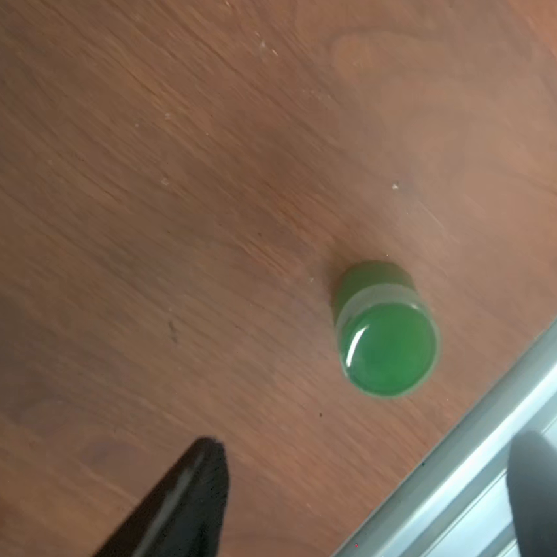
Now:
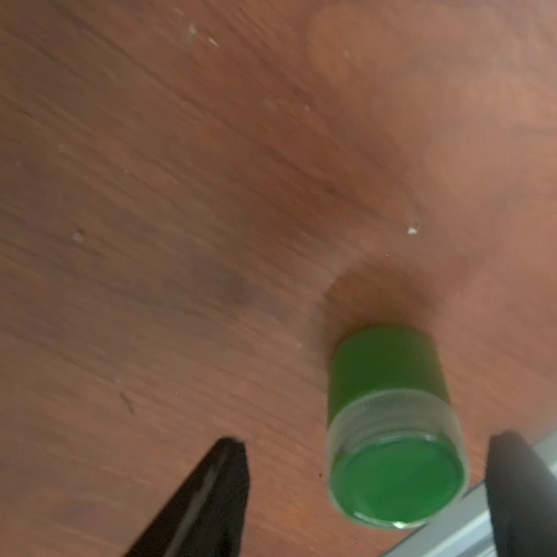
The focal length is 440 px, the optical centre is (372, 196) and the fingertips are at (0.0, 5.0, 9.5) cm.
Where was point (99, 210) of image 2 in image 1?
[183, 161]
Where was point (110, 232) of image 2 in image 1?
[188, 179]
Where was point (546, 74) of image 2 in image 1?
[476, 82]
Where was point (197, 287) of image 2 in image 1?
[242, 226]
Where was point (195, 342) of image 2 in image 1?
[234, 275]
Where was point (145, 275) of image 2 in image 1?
[206, 214]
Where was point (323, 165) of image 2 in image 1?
[337, 136]
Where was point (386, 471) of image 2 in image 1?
[383, 332]
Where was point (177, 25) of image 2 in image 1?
[254, 41]
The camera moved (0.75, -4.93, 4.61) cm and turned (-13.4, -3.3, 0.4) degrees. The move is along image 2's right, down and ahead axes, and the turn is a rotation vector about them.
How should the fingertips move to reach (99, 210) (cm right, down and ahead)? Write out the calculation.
Same point in image 1: (183, 161)
Lens distortion: small
Without the rotation = (183, 161) rotated by (13.4, 3.3, -0.4) degrees = (204, 57)
Parallax in y = 57 - 210 = -153 px
Pixels from centre = 57 - 196 = -139 px
Depth = (focal length * move down - pixels from centre * move ahead) / parallax = (440 * (-4.93) - (-139) * 4.61) / (-153) = (-2169.2 - (-640.79)) / (-153) = -1528.41 / (-153) = 10.0 cm
Right of the camera = (x - centre x) * depth / focal length = (99 - 372) * 10.0 / 440 = -6.2 cm
Down from the camera = (y - centre y) * depth / focal length = (210 - 196) * 10.0 / 440 = 0.3 cm
Offset = (right, down, depth) - fingertips = (-6.2, 0.3, 10.0) - (0.0, 5.0, 9.5) = (-6.2, -4.7, 0.5) cm
Between the fingers? no
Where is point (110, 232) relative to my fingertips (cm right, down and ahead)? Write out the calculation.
Same point in image 1: (188, 179)
Lens distortion: small
Without the rotation = (188, 179) rotated by (13.4, 3.3, -0.4) degrees = (211, 76)
Parallax in y = 76 - 232 = -156 px
Pixels from centre = 76 - 196 = -120 px
Depth = (focal length * move down - pixels from centre * move ahead) / parallax = (440 * (-4.93) - (-120) * 4.61) / (-156) = (-2169.2 - (-553.2)) / (-156) = -1616 / (-156) = 10.4 cm
Right of the camera = (x - centre x) * depth / focal length = (110 - 372) * 10.4 / 440 = -6.2 cm
Down from the camera = (y - centre y) * depth / focal length = (232 - 196) * 10.4 / 440 = 0.9 cm
Offset = (right, down, depth) - fingertips = (-6.2, 0.9, 10.4) - (0.0, 5.0, 9.5) = (-6.2, -4.1, 0.9) cm
Between the fingers? no
